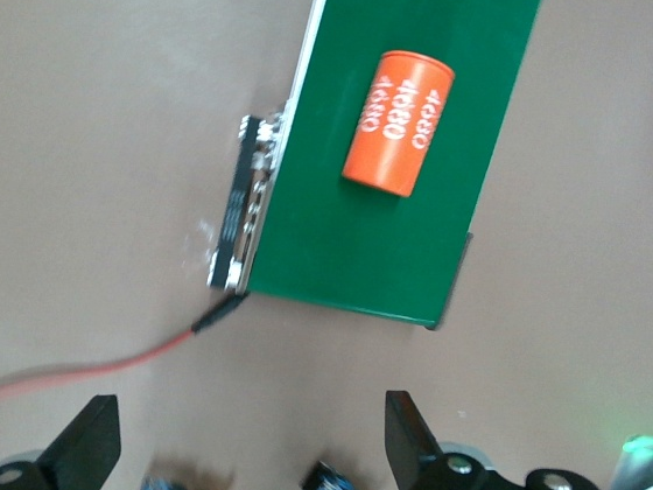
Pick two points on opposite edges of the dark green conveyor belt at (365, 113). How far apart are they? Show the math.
Actual size ≈ 15.1 cm
Endpoints: (291, 91), (492, 153)
Size in the image = √((492 − 291)² + (153 − 91)²) = 210 px
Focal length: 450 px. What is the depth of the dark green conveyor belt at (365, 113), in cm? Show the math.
Distance = focal length × actual size / size in the image = 450 × 15.1 / 210 = 32.4 cm
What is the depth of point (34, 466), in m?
0.108
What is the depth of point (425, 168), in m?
0.318
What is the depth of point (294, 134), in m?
0.300
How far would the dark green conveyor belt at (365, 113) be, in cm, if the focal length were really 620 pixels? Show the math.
Distance = focal length × actual size / size in the image = 620 × 15.1 / 210 = 44.6 cm
